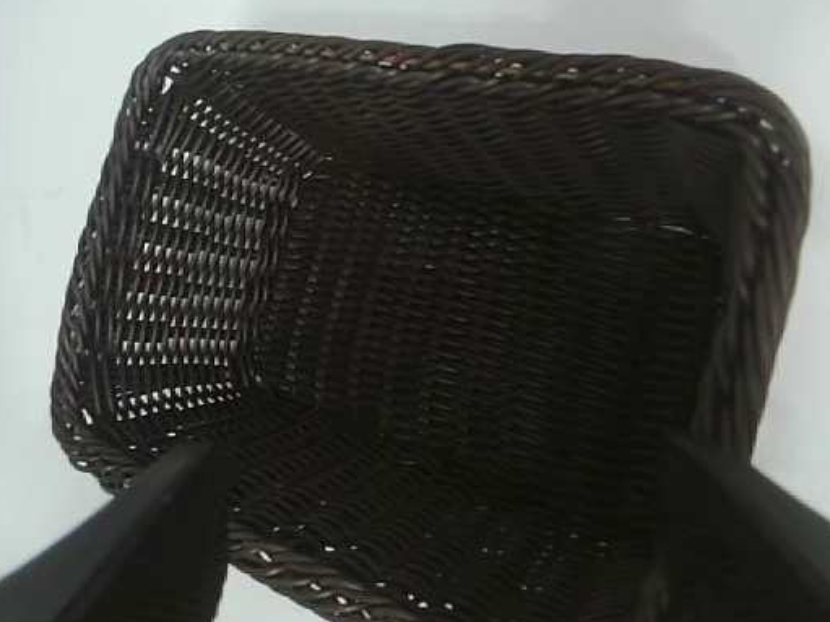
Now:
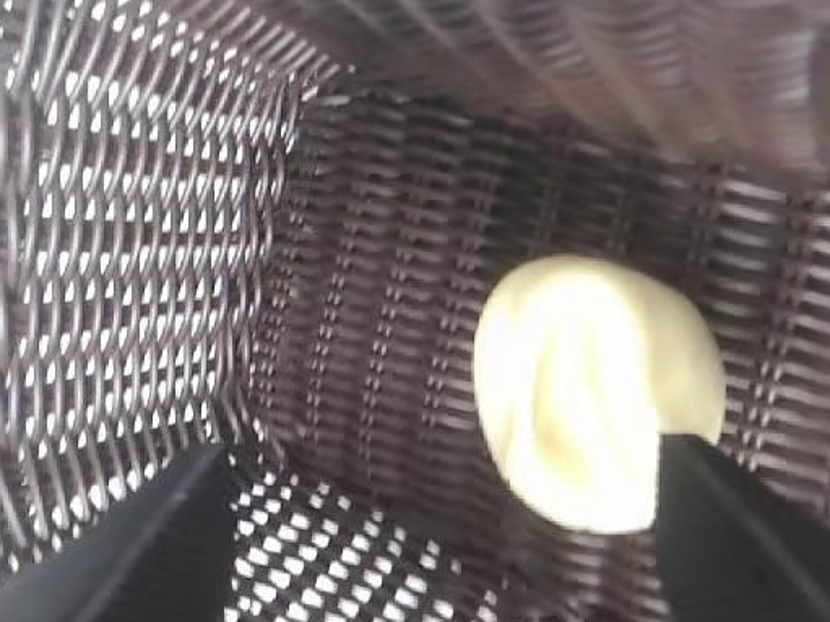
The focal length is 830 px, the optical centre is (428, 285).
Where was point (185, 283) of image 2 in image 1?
[223, 277]
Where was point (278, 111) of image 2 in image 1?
[287, 182]
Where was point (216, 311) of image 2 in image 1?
[239, 299]
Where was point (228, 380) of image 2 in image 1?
[242, 347]
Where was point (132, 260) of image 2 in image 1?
[194, 257]
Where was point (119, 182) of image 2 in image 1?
[193, 210]
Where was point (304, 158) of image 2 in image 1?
[300, 210]
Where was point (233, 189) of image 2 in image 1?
[256, 224]
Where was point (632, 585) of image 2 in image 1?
on the gripper
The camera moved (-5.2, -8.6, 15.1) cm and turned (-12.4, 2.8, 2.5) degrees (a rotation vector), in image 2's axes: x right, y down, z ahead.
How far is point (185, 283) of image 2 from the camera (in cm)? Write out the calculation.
Match in image 1: (223, 277)
Lens distortion: small
Corrected for the turn = (223, 277) rotated by (12.4, -2.8, -2.5) degrees = (169, 103)
Parallax in y = 103 - 283 = -180 px
Pixels from centre = 103 - 285 = -182 px
Depth = (focal length * move down - pixels from centre * move ahead) / parallax = (830 * (-8.6) - (-182) * 15.1) / (-180) = (-7138 - (-2748.2)) / (-180) = -4389.8 / (-180) = 24.4 cm
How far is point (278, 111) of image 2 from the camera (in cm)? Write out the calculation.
Match in image 1: (287, 182)
Lens distortion: small
Corrected for the turn = (287, 182) rotated by (12.4, -2.8, -2.5) degrees = (227, -3)
Parallax in y = -3 - 111 = -114 px
Pixels from centre = -3 - 285 = -288 px
Depth = (focal length * move down - pixels from centre * move ahead) / parallax = (830 * (-8.6) - (-288) * 15.1) / (-114) = (-7138 - (-4348.8)) / (-114) = -2789.2 / (-114) = 24.5 cm
